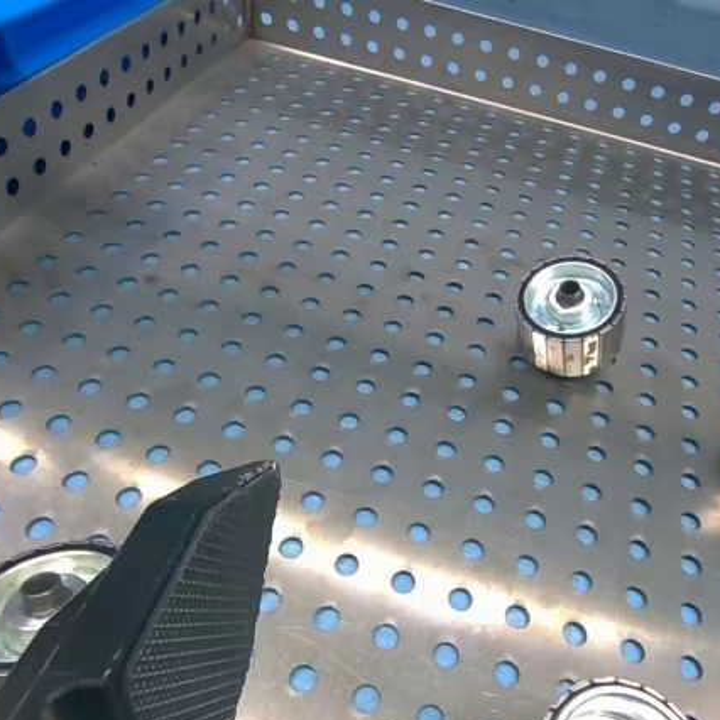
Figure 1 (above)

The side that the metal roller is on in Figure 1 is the right.
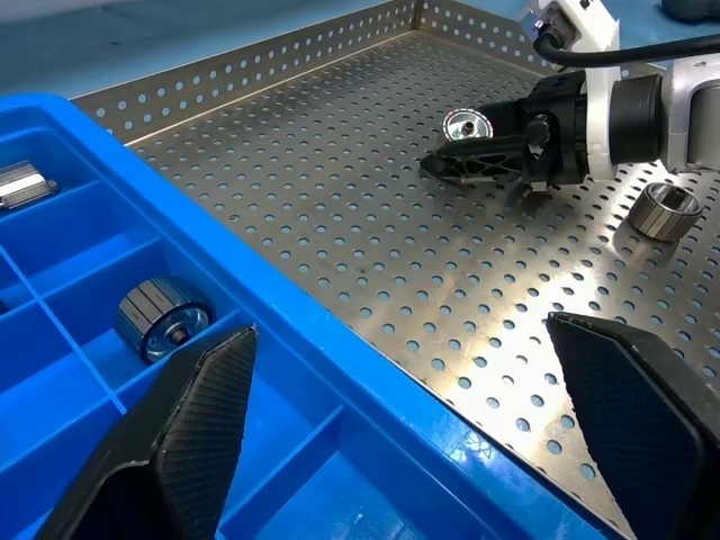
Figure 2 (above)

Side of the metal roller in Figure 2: right.
